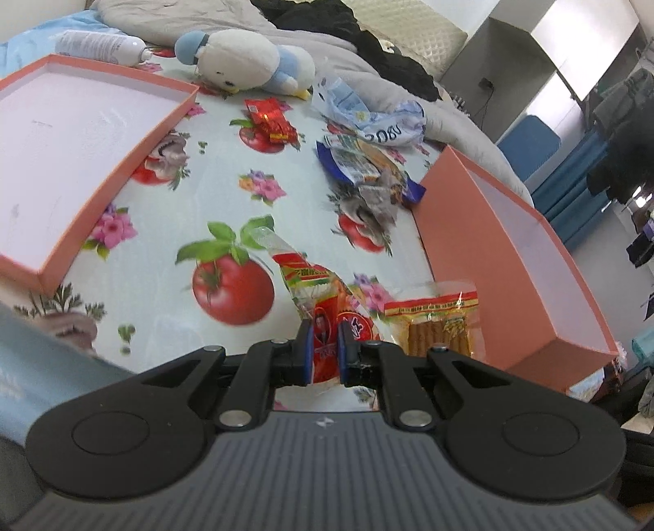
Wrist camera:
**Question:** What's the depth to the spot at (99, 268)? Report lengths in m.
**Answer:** approximately 0.182 m

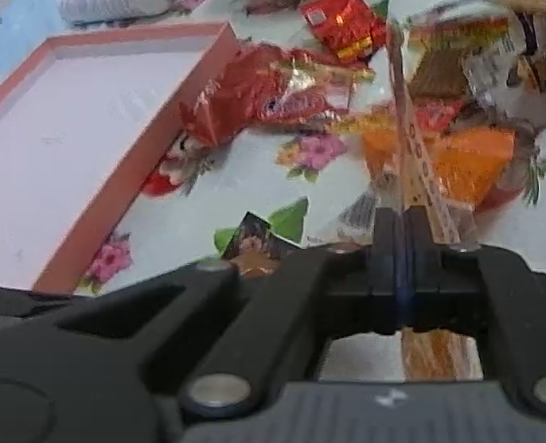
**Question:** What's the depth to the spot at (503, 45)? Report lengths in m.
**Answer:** approximately 0.391 m

